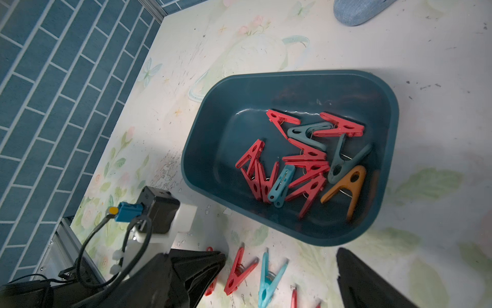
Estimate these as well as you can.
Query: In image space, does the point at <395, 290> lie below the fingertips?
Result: yes
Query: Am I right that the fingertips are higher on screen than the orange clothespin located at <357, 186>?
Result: no
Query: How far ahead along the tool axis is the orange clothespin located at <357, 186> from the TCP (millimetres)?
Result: roughly 96 millimetres
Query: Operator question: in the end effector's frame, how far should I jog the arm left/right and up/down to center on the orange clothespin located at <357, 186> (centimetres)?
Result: right 11.9 centimetres and down 2.2 centimetres
